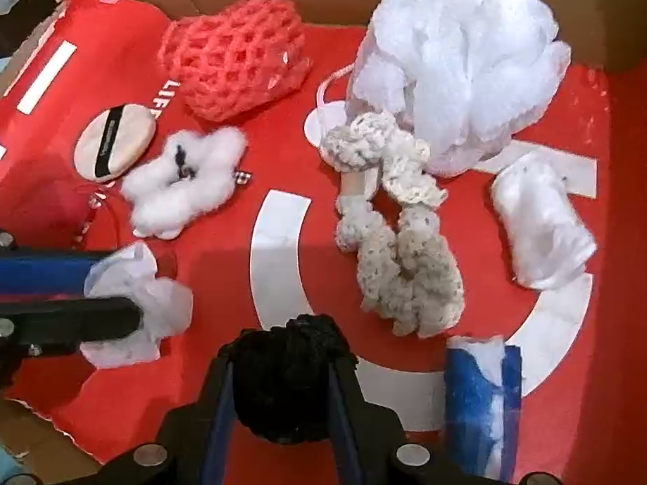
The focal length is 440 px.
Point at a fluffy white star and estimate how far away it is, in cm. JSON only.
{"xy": [185, 182], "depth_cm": 18.0}
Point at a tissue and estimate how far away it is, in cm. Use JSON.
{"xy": [146, 316], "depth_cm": 14.5}
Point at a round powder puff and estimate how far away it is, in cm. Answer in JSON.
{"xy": [112, 143], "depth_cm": 22.6}
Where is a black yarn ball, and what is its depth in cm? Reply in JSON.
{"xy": [291, 376], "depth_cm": 11.3}
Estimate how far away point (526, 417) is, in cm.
12.0
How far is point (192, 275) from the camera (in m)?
0.18
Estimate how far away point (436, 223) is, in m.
0.14
